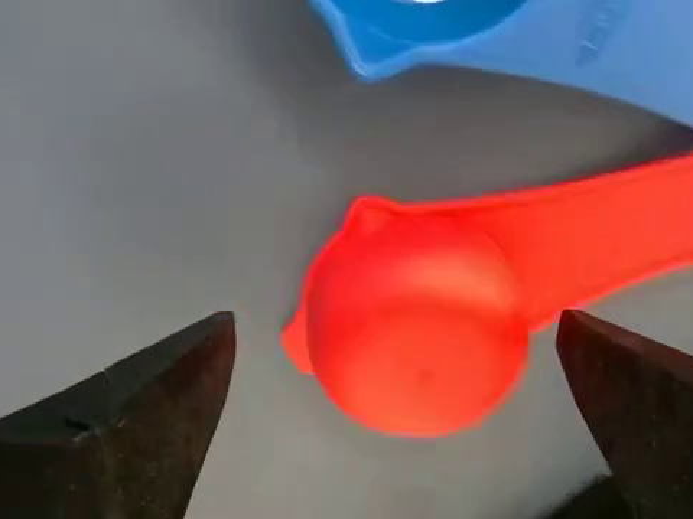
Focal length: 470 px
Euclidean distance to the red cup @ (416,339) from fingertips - 7 millimeters
